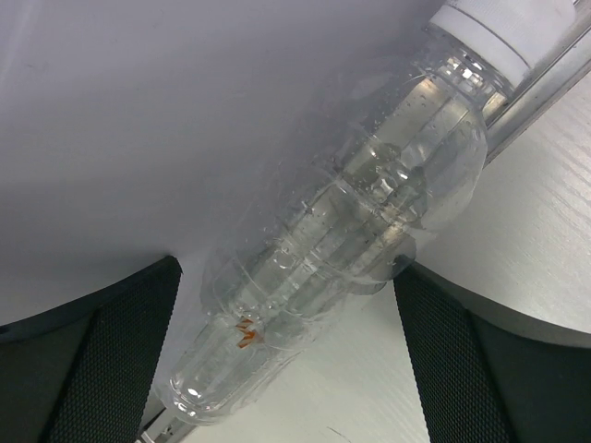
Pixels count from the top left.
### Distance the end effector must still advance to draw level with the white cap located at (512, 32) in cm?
2.1

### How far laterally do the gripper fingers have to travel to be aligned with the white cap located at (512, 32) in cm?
6.5 to the right

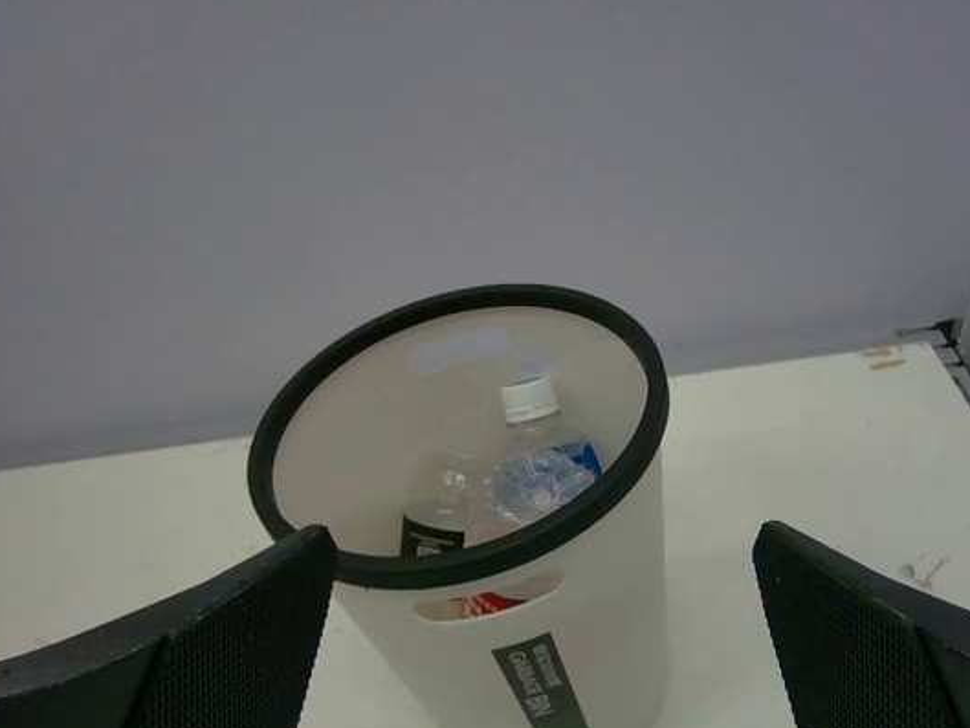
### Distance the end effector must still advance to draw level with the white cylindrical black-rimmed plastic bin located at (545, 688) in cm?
4.7

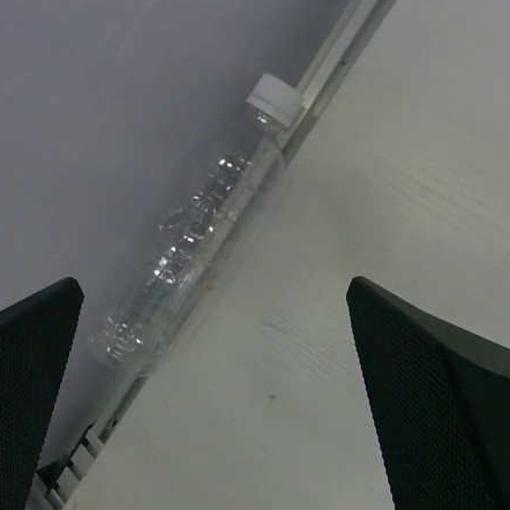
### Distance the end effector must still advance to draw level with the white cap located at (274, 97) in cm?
15.4

